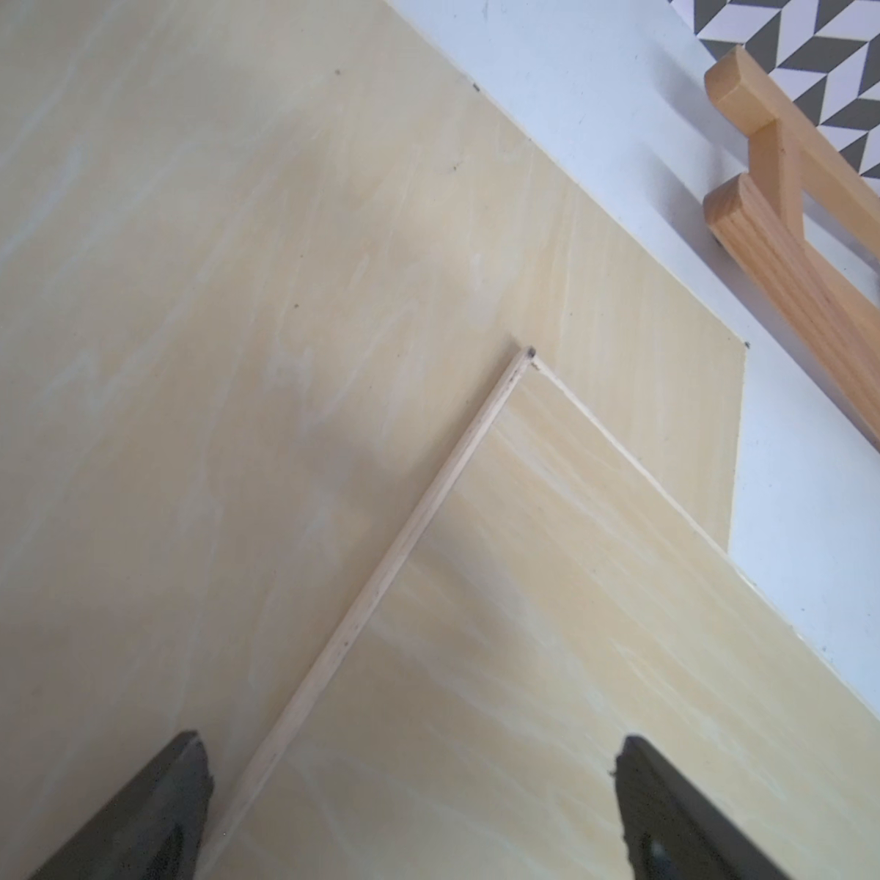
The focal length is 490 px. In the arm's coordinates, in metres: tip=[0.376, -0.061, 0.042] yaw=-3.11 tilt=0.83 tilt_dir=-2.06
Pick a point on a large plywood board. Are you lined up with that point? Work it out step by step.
Large plywood board: at (570, 625)
Where the gripper would land if lowered vertically: (336, 715)
Offset right in the picture ≈ 0.073 m
Offset up in the picture ≈ 0.016 m
Picture right, in the arm's axes = (cos(yaw), sin(yaw)) = (cos(-3.11), sin(-3.11)) = (-1.000, -0.032)
Picture up, in the arm's axes = (-sin(yaw), cos(yaw)) = (0.032, -1.000)
Move = offset right × picture right + offset up × picture up = 0.073 × (-1.000, -0.032) + 0.016 × (0.032, -1.000) = (-0.072, -0.018) m
Target = tip + move = (0.376, -0.061) + (-0.072, -0.018) = (0.304, -0.079) m
Distance to move = √((-0.072)² + (-0.018)²) = 0.074 m
Lined up (within 0.02 m)? 0.074 ≥ 0.02, so no
